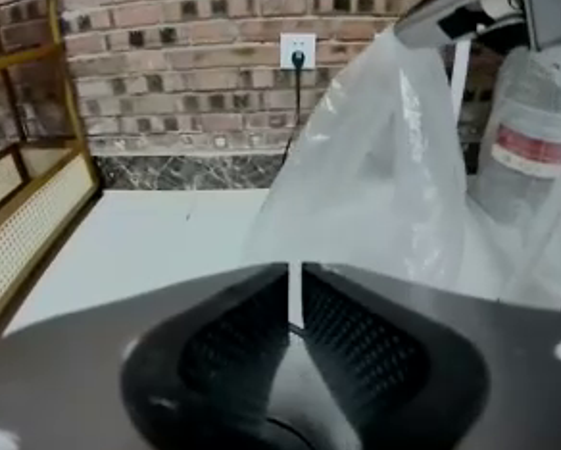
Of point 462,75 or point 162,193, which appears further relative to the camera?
point 162,193

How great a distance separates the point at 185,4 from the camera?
517 millimetres

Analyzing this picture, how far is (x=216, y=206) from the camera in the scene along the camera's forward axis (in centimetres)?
78.4

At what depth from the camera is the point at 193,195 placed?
0.823 m

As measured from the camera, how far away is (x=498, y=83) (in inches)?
21.22

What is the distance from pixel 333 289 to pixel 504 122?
0.719 m

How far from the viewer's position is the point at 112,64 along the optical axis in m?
0.606

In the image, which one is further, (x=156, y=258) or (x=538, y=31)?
(x=156, y=258)

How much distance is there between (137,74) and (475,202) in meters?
0.979

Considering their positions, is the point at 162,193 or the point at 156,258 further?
the point at 162,193

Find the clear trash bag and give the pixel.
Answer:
[381,168]

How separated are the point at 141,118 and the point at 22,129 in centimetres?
40.0

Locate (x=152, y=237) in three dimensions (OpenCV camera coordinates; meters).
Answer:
(-0.305, 0.041, 0.692)

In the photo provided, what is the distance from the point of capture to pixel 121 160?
777 millimetres

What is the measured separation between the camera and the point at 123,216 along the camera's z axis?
2.457 ft

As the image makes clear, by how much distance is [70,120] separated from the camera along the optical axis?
70.7 centimetres

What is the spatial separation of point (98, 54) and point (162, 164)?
0.346m

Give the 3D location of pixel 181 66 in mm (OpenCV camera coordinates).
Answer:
(-252, -375, 617)
